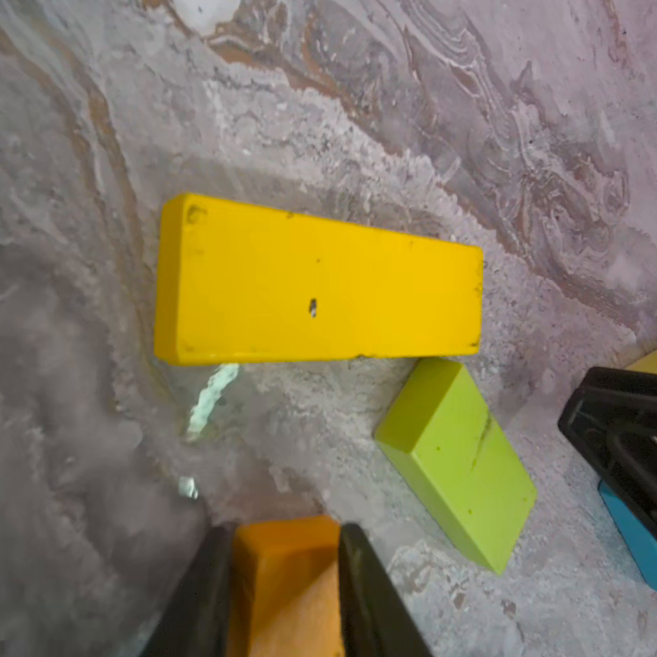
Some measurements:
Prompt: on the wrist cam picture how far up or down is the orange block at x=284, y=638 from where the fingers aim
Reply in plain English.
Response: The end-effector-frame vertical offset from the gripper line to the orange block at x=284, y=638 comes out to 1.3 cm down.

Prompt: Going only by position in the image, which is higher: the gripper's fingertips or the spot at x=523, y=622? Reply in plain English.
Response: The gripper's fingertips are higher in the image.

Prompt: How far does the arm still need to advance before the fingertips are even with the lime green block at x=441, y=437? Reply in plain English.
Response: Ignoring sideways offset, the lime green block at x=441, y=437 is ahead of the fingertips along the gripper's pointing direction by 2.6 cm.

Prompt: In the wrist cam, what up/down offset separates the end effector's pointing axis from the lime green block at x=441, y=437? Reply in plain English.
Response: The up/down offset of the lime green block at x=441, y=437 from the tool axis, in the gripper's frame, is 0.5 cm up.

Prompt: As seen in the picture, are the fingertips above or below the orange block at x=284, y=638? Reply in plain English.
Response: In the picture, the fingertips are above the orange block at x=284, y=638.

